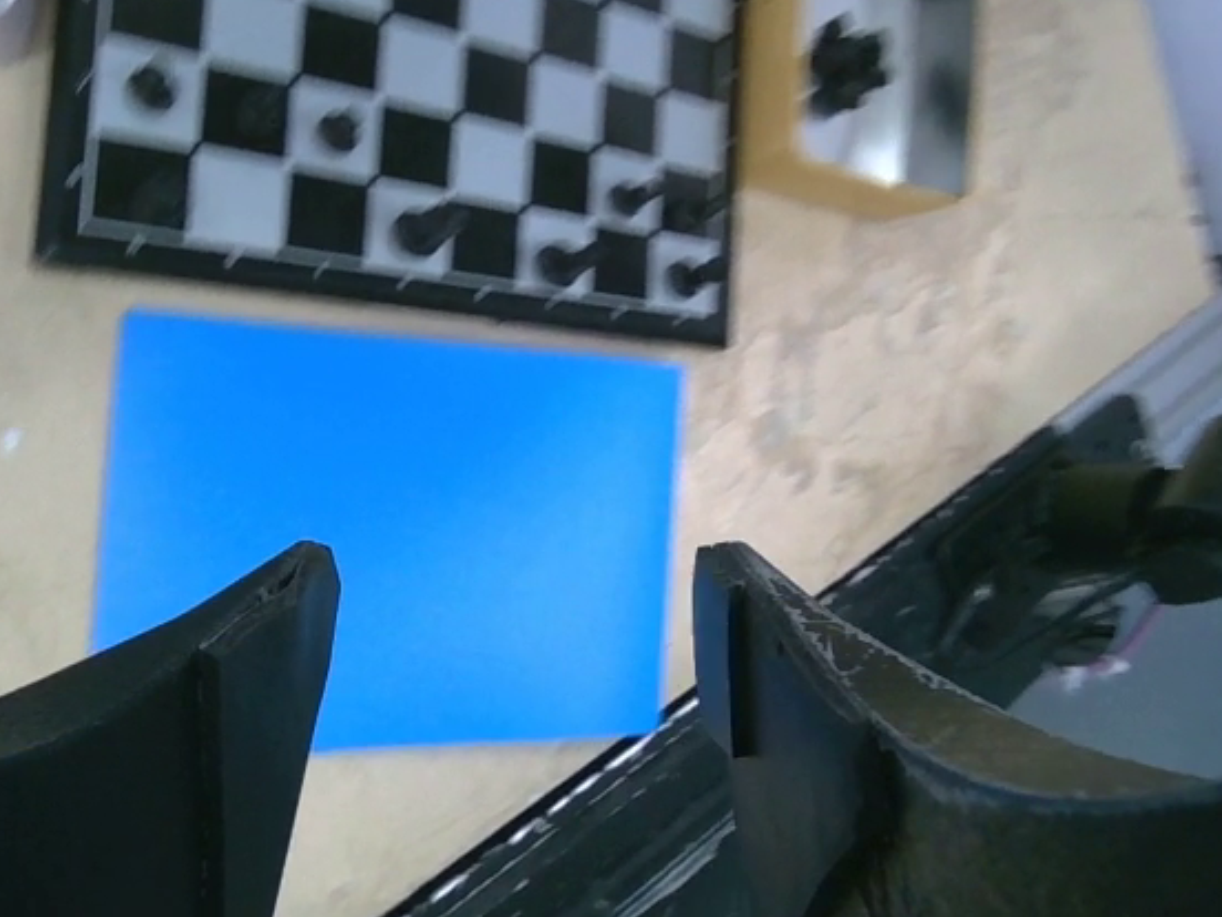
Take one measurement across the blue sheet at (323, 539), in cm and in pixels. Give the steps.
Physical span ~ 22.4 cm
Opposite edges: (104, 518), (666, 574)
Span in the image = sqrt((666 - 104)**2 + (574 - 518)**2) = 565 px
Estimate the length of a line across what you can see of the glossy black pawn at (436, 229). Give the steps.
Physical span ~ 3.0 cm
Opposite edges: (394, 239), (467, 222)
Span in the image = sqrt((467 - 394)**2 + (239 - 222)**2) = 75 px
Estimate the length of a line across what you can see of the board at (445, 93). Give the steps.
Physical span ~ 27.3 cm
Opposite edges: (57, 81), (732, 103)
Span in the image = sqrt((732 - 57)**2 + (103 - 81)**2) = 675 px
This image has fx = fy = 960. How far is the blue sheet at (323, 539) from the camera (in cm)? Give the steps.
Depth = focal length * physical span / span in the image = 960 * 22.4 / 565 = 38.1 cm
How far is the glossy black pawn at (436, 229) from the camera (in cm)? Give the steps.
Depth = focal length * physical span / span in the image = 960 * 3.0 / 75 = 38.4 cm
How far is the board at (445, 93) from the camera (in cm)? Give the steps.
Depth = focal length * physical span / span in the image = 960 * 27.3 / 675 = 38.8 cm
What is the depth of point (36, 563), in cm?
31.7
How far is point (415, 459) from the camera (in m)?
0.373
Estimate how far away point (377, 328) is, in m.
0.370
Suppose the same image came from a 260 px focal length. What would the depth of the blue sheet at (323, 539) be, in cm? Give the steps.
Depth = focal length * physical span / span in the image = 260 * 22.4 / 565 = 10.3 cm
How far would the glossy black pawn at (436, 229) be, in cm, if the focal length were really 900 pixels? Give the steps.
Depth = focal length * physical span / span in the image = 900 * 3.0 / 75 = 36.0 cm
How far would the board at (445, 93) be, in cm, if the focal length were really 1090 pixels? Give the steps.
Depth = focal length * physical span / span in the image = 1090 * 27.3 / 675 = 44.1 cm
